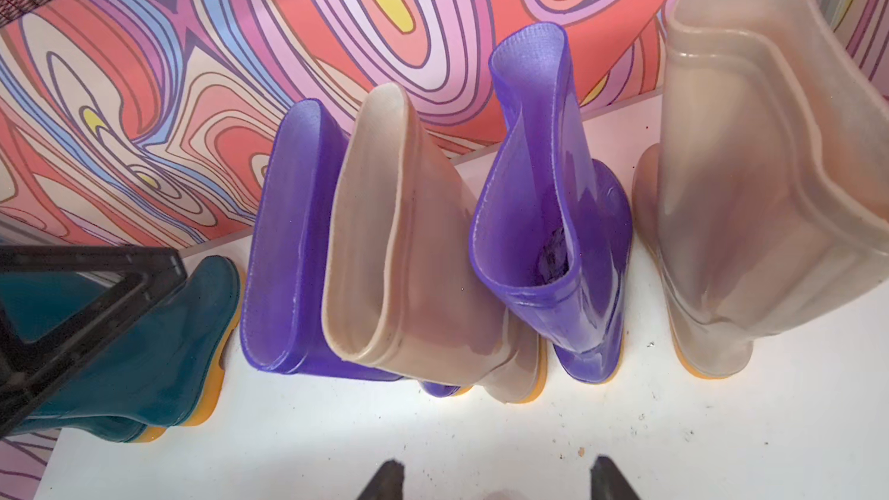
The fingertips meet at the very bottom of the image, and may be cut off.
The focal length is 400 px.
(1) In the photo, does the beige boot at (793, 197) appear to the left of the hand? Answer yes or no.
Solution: No
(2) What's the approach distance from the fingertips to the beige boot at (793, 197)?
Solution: About 9.0 centimeters.
